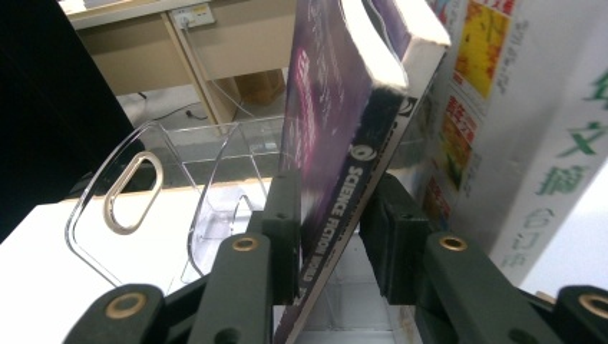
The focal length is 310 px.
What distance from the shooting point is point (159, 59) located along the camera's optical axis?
150.2 cm

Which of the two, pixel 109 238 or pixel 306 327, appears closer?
pixel 306 327

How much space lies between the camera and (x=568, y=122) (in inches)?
2.38

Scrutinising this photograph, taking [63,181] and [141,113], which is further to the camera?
[141,113]

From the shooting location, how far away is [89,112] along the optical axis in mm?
1257

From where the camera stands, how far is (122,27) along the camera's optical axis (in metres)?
1.41

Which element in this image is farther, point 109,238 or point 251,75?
point 251,75

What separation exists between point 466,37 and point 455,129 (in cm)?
2.8

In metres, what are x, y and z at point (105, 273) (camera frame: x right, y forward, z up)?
(-0.144, 0.225, -0.073)

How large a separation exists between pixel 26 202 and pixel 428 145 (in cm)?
161.4

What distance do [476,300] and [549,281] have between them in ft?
0.88

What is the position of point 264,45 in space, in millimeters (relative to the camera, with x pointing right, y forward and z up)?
(-181, 1433, 587)

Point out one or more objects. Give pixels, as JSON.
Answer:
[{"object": "file holder", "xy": [129, 194]}, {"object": "purple magazine", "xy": [323, 144]}]

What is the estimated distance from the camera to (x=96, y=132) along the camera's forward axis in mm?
1320

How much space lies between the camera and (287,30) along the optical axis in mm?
1382

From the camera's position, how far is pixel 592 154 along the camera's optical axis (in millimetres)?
65

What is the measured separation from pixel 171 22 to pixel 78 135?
634mm

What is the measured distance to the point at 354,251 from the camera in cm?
31.0
